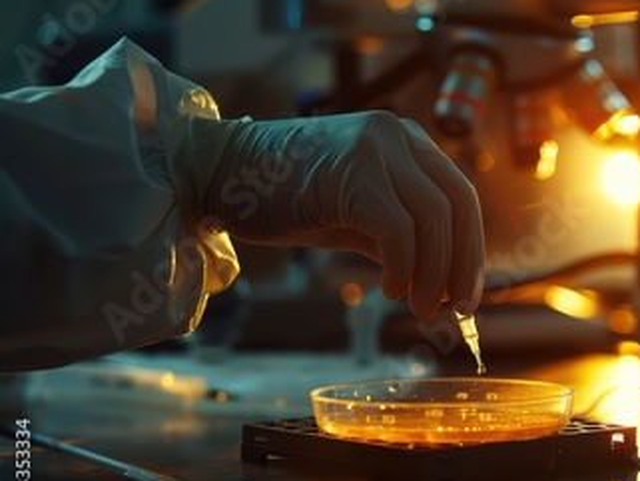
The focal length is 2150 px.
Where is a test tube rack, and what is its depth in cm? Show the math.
Location: (445, 458)
Opposite edges: (242, 450), (637, 454)
Size in the image = sqrt((637 - 242)^2 + (454 - 450)^2) = 395 px
Real size: about 13.6 cm
Depth = focal length * real size / size in the image = 2150 * 13.6 / 395 = 74.0 cm
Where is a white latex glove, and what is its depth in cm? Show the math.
Location: (345, 196)
Opposite edges: (182, 128), (481, 244)
Size in the image = sqrt((481 - 182)^2 + (244 - 128)^2) = 321 px
Real size: about 11.5 cm
Depth = focal length * real size / size in the image = 2150 * 11.5 / 321 = 77.0 cm
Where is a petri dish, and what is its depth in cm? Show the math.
Location: (443, 410)
Opposite edges: (314, 410), (571, 410)
Size in the image = 571 - 314 = 257 px
Real size: about 8.8 cm
Depth = focal length * real size / size in the image = 2150 * 8.8 / 257 = 73.6 cm
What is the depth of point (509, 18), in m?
1.025
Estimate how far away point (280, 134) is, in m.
0.785
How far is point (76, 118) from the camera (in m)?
0.766
